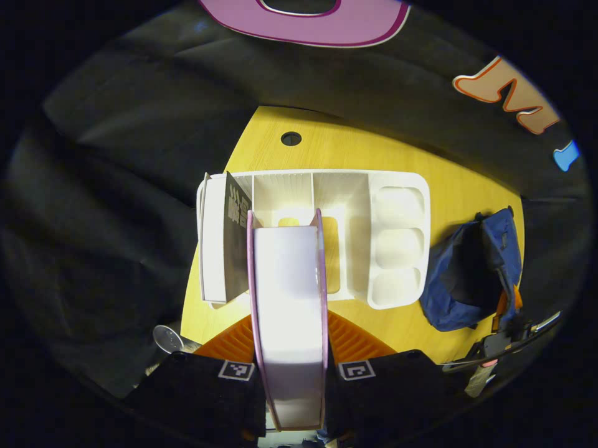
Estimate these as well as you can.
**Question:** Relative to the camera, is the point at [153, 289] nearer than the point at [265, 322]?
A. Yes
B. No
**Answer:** B.

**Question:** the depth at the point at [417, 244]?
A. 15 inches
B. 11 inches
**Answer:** B.

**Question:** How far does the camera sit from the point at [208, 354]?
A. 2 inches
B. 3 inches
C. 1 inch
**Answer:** B.

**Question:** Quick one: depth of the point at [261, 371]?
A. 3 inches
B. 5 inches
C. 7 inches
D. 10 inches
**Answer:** A.

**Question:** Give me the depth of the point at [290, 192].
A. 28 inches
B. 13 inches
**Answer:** B.

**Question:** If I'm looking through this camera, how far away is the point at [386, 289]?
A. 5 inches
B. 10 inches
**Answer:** B.

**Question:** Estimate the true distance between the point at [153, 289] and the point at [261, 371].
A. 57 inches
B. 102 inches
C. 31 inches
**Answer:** C.

